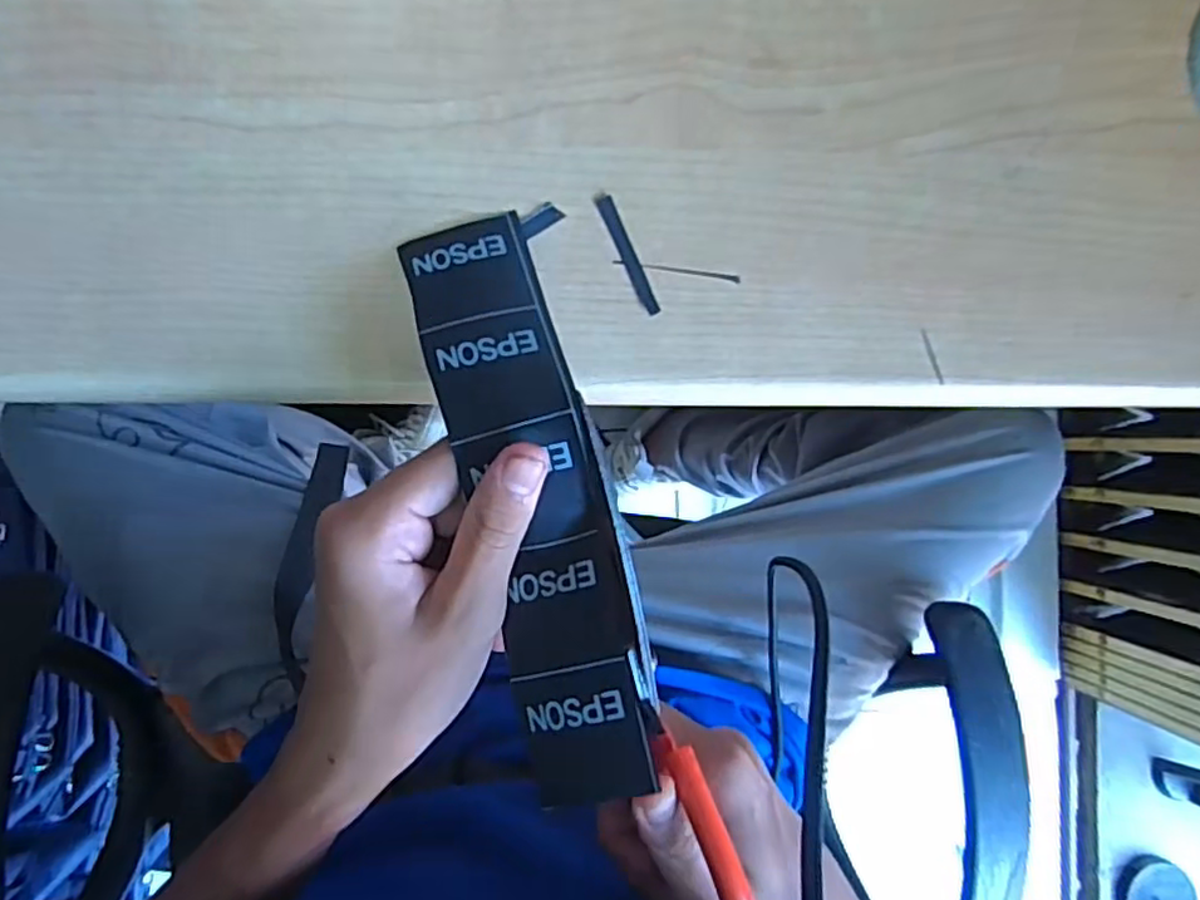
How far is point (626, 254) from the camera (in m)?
0.267
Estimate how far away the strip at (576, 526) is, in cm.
24.4
